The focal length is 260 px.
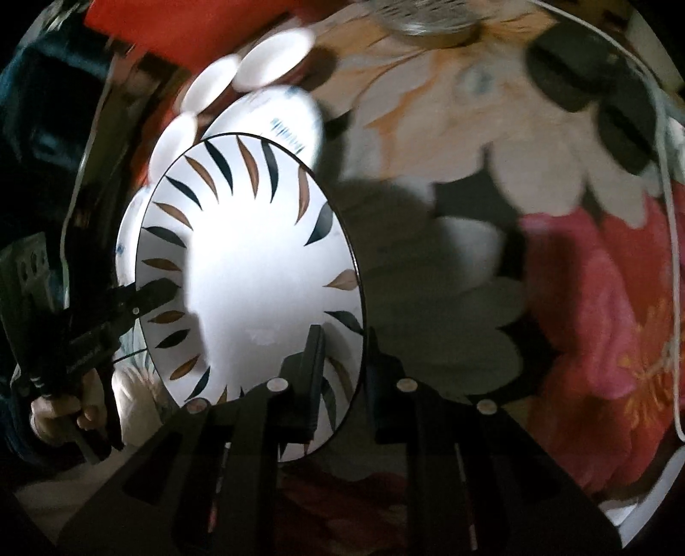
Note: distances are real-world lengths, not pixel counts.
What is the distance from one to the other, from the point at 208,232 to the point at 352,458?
0.837ft

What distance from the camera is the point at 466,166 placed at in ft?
0.67

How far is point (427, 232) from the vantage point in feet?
0.71

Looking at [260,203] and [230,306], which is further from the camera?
[230,306]

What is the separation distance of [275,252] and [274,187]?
0.04 metres

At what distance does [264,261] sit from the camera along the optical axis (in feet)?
0.47

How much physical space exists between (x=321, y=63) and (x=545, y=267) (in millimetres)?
342

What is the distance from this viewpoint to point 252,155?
120 millimetres

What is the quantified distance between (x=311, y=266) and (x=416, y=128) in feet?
0.62

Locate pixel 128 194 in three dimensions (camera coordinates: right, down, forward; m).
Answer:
(-0.433, -0.161, 0.399)

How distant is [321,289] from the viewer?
0.401ft

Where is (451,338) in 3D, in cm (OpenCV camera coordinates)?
(9.8, 5.7, 20.6)

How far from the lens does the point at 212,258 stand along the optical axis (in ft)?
0.53

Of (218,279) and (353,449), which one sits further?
(353,449)

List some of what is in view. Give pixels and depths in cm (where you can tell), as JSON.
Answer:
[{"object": "floral cloth", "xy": [471, 265], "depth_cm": 20.2}, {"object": "white cable", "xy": [672, 214]}]

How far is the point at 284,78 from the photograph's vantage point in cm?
24.0

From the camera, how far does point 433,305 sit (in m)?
0.21

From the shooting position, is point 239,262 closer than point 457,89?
Yes
